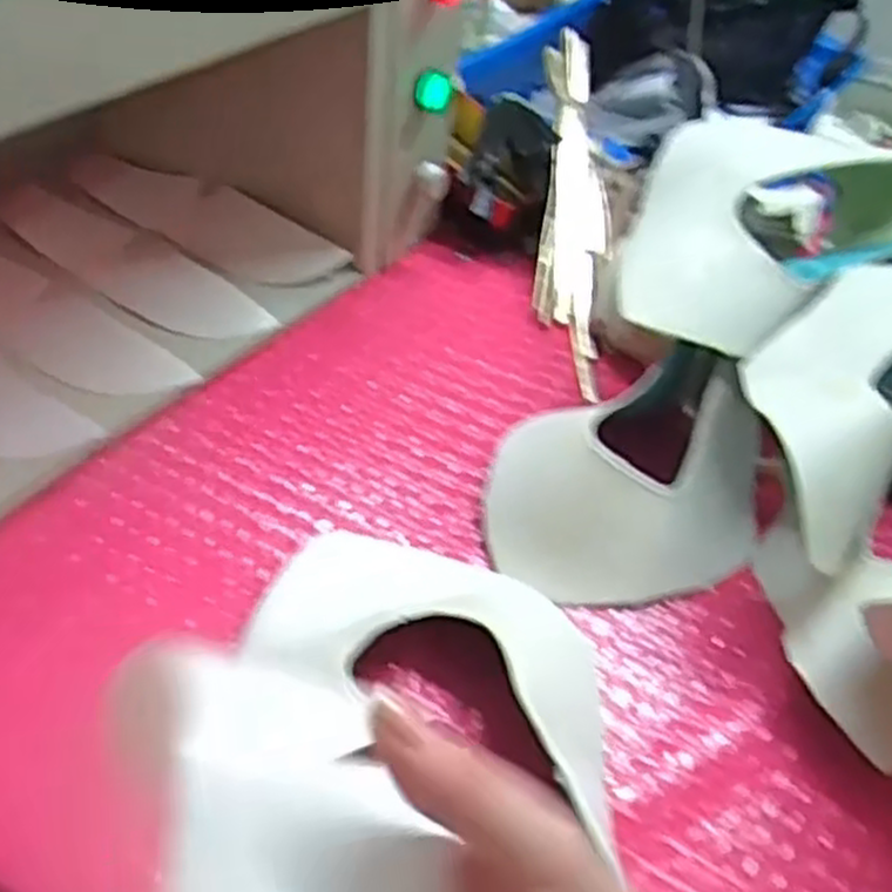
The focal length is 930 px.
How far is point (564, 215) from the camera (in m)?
0.739
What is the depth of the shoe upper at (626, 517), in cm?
55.3
